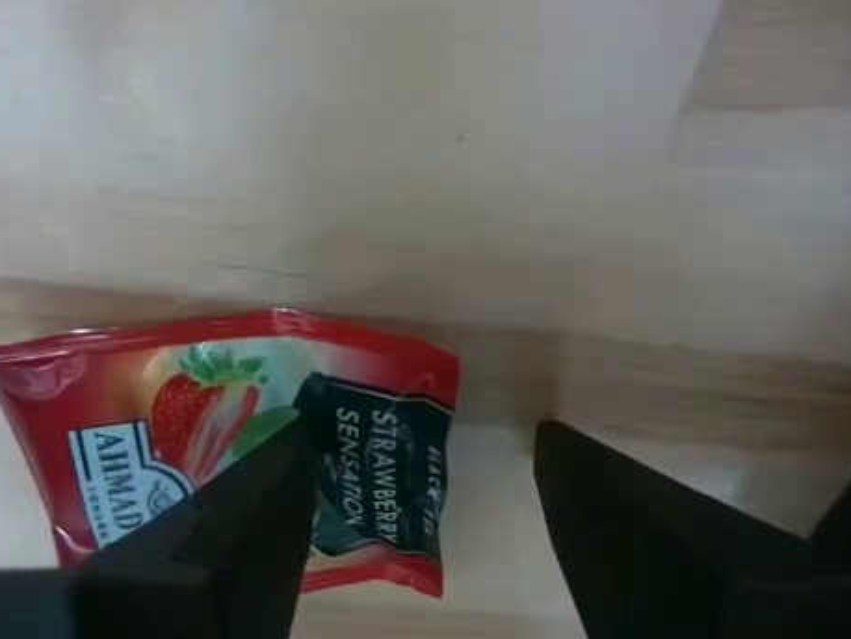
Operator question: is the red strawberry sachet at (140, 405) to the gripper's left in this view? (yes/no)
yes
